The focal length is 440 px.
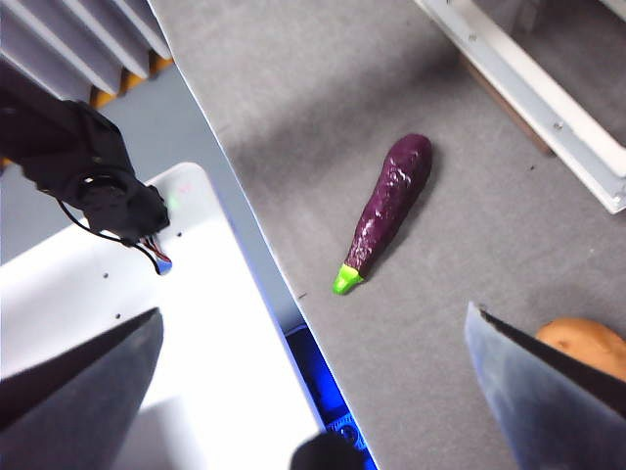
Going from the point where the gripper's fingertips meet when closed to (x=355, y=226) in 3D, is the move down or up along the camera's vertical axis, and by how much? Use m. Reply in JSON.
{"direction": "up", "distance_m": 0.033}

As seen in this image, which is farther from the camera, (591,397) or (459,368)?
(459,368)

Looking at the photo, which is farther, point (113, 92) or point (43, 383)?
point (113, 92)

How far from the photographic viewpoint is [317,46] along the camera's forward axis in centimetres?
51.3

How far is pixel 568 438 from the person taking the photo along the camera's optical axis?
0.090 metres

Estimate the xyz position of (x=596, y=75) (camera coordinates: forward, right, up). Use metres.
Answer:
(0.426, 0.265, 0.152)

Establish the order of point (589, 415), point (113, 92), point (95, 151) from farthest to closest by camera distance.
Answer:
point (113, 92), point (95, 151), point (589, 415)

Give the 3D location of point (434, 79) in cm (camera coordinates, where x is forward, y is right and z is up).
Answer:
(46.5, 12.0, 16.2)

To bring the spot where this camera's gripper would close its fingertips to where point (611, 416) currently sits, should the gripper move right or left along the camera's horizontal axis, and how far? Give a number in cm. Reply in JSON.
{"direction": "right", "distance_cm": 5.2}

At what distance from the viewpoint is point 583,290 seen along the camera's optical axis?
368mm

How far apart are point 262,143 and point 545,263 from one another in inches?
12.06

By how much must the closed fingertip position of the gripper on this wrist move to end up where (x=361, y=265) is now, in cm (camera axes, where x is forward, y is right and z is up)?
(26.3, 3.7, -0.3)

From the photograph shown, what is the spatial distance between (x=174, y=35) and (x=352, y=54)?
0.243m

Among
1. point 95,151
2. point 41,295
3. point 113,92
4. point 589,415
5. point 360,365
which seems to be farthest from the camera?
point 113,92

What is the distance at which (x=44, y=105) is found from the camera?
30.9cm

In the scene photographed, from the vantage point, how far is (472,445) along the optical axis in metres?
0.353

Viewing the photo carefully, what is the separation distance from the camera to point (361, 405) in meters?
0.381

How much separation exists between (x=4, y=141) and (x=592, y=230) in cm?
46.6

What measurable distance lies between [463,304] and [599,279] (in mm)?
110

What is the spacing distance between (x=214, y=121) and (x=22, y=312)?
0.989ft

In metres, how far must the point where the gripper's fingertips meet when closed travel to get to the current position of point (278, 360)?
0.293

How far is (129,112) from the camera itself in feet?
5.222

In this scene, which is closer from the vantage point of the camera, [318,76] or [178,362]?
[178,362]

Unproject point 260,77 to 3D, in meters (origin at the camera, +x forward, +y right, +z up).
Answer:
(0.518, -0.070, 0.182)

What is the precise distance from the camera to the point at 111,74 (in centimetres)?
154.8

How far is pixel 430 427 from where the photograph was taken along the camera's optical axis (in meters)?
0.363

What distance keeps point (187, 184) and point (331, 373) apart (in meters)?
0.259
